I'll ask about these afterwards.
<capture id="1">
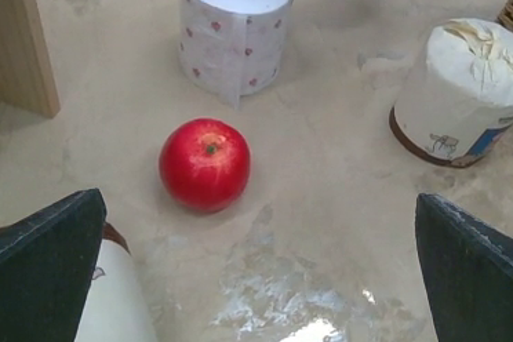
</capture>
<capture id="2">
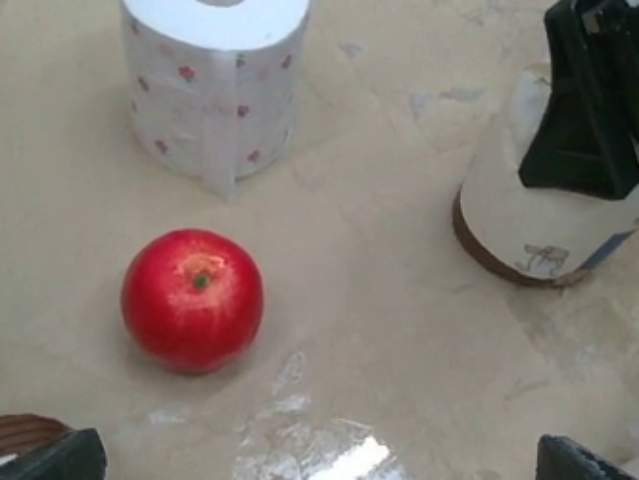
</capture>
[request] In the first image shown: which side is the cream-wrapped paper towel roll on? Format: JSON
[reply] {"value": "right"}
